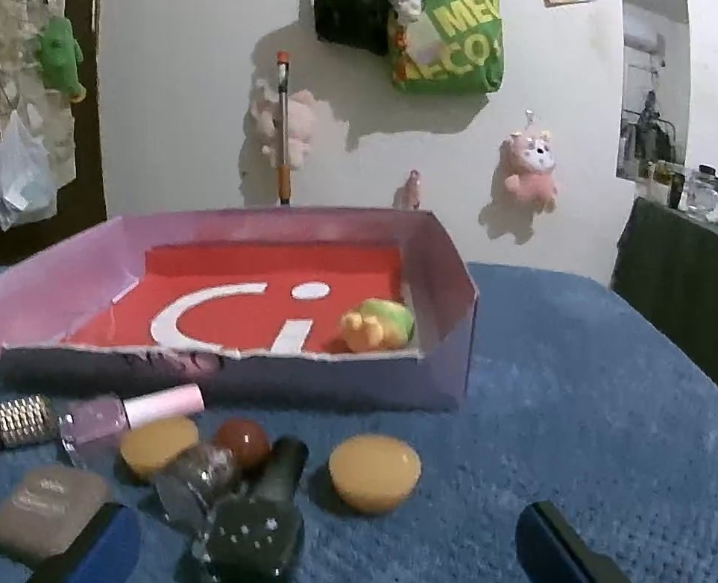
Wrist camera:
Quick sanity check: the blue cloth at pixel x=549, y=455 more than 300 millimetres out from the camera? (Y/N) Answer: N.
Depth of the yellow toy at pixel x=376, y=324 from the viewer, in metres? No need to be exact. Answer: 0.26
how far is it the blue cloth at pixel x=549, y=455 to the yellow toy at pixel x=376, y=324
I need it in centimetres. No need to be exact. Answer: 12
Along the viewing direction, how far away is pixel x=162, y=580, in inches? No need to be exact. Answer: 5
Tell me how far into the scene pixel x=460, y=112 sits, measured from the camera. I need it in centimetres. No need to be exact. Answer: 133
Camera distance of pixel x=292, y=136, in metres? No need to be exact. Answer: 1.28
